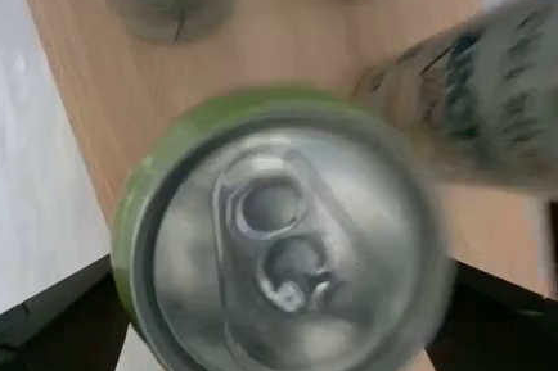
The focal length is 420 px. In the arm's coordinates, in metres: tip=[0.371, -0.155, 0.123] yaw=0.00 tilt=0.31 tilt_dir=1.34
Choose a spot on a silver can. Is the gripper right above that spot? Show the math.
Silver can: pixel (172, 5)
Where the gripper would land: (270, 275)
Gap right in the picture ≈ -0.027 m
Gap up in the picture ≈ 0.088 m
Picture right, in the arm's axes = (cos(yaw), sin(yaw)) = (cos(0.00), sin(0.00)) = (1.000, 0.000)
Picture up, in the arm's axes = (-sin(yaw), cos(yaw)) = (0.000, 1.000)
Move = gap right * picture right + gap up * picture up = -0.027 * (1.000, 0.000) + 0.088 * (0.000, 1.000) = (-0.027, 0.088) m
New position = tip + move = (0.371, -0.155) + (-0.027, 0.088) = (0.344, -0.067) m
Length of the move = sqrt((-0.027)^2 + 0.088^2) = 0.092 m
Lined up (within 0.02 m)? 0.092 >= 0.02, so no
